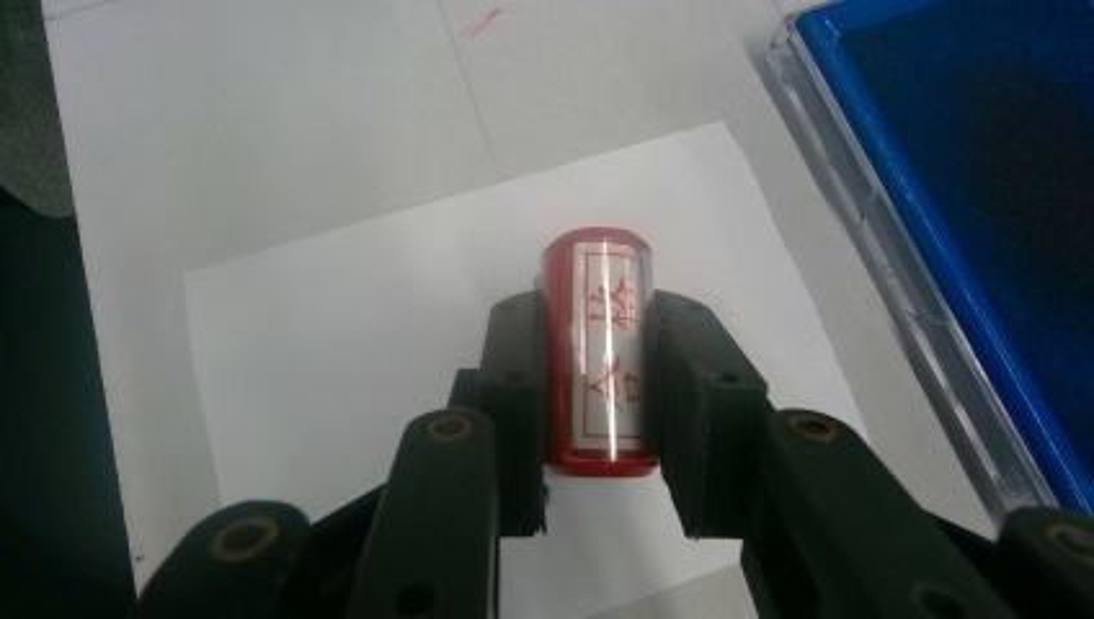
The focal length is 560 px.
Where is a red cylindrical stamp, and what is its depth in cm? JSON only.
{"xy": [597, 290], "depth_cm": 9.5}
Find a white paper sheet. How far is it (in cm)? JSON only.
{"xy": [339, 318], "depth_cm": 13.6}
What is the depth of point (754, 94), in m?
0.153
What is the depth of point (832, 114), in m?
0.140
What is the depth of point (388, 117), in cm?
15.0
